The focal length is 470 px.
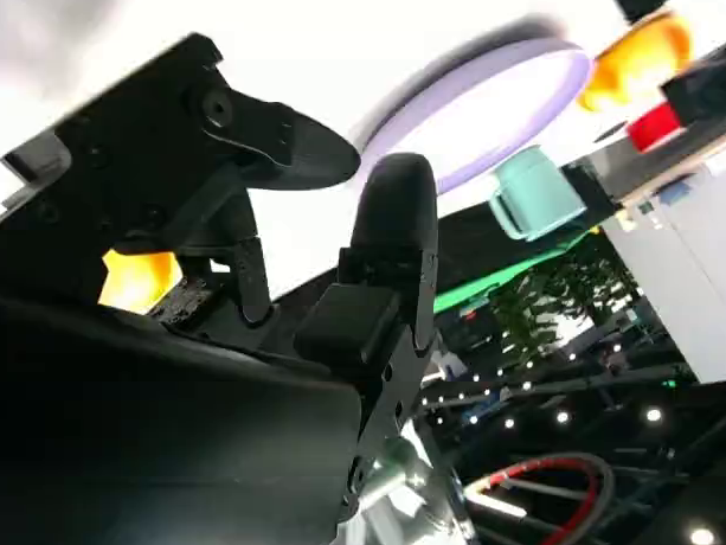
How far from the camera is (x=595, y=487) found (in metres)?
4.003

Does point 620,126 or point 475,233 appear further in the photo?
point 475,233

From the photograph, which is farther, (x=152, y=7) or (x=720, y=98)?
(x=720, y=98)

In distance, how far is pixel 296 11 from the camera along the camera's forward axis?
17.7 centimetres

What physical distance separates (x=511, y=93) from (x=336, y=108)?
0.503 ft

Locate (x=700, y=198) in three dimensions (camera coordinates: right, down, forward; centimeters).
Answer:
(149.1, -32.8, 201.5)

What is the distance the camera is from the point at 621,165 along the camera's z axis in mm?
2091

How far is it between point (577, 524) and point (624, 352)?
169.0 centimetres

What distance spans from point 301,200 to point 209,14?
19.0cm

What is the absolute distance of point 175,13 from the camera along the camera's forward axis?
0.504ft

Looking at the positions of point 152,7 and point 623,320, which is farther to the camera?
point 623,320

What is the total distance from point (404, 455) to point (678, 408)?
3.890m

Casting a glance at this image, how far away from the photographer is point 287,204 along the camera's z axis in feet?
1.124

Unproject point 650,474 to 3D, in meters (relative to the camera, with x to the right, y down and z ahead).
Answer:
(2.407, 1.695, 3.820)

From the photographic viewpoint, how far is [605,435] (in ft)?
14.943

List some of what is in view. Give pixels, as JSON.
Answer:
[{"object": "plate", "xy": [486, 95]}]

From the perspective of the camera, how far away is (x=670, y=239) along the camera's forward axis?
2.218 metres

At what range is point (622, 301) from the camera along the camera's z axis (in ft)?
13.894
